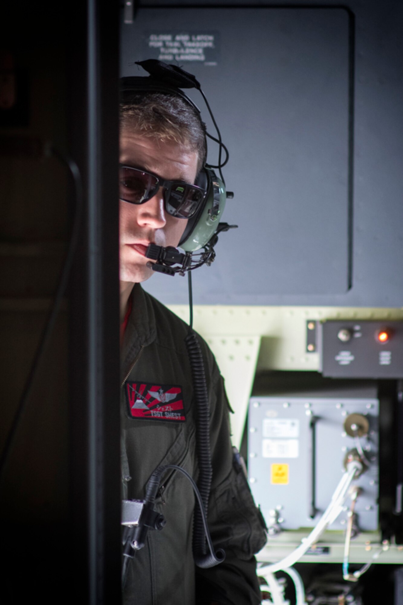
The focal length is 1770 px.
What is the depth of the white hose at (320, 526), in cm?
301.5
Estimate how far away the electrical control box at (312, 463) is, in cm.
304.2
